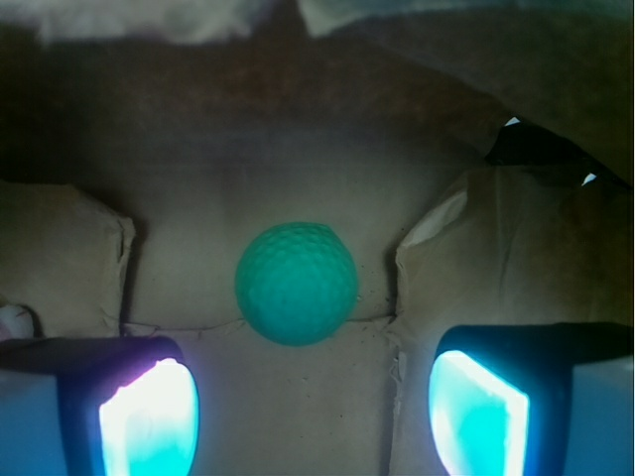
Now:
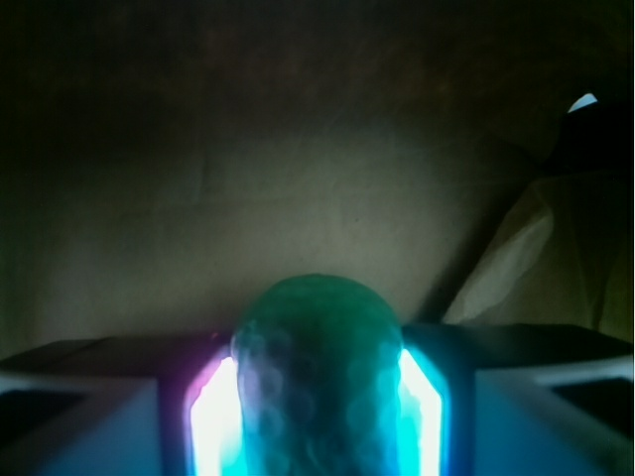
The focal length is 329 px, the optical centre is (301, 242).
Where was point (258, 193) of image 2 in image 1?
[287, 166]
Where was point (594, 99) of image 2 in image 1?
[517, 121]
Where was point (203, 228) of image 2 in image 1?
[252, 185]
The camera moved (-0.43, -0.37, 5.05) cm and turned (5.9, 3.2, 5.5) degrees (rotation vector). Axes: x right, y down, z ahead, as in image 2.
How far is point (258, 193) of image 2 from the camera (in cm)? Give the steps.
Match in image 1: (287, 166)
Lens distortion: small
With the camera's turn undone = (287, 166) rotated by (-5.9, -3.2, -5.5) degrees = (263, 203)
Shift in y = 203 - 193 = 10 px
Pixels from centre = 203 - 242 = -39 px
Depth = (focal length * move down - pixels from centre * move ahead) / shift = (329 * (-0.37) - (-39) * 5.05) / 10 = (-121.73 - (-196.95)) / 10 = 75.22 / 10 = 7.5 cm
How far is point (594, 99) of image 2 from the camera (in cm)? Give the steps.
Match in image 1: (517, 121)
Lens distortion: too large to triangulate
Estimated depth ~ 7.4 cm
